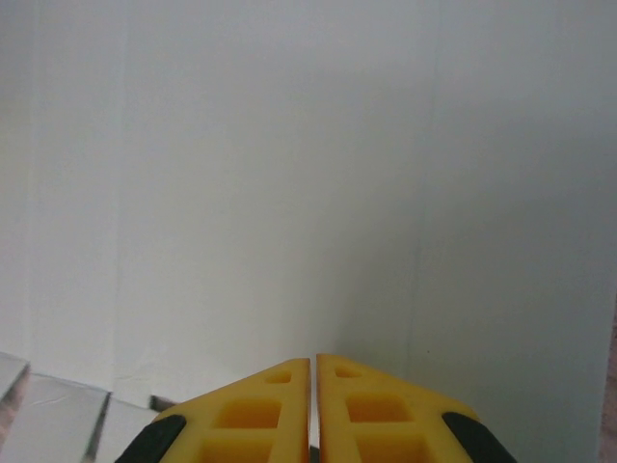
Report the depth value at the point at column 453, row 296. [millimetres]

98 millimetres

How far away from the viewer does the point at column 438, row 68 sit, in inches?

3.8 inches

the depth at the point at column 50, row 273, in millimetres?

141 millimetres

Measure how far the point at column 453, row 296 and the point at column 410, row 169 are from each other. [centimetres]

3.5 centimetres

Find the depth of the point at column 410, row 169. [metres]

0.100 metres

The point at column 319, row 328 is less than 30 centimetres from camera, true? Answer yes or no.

yes

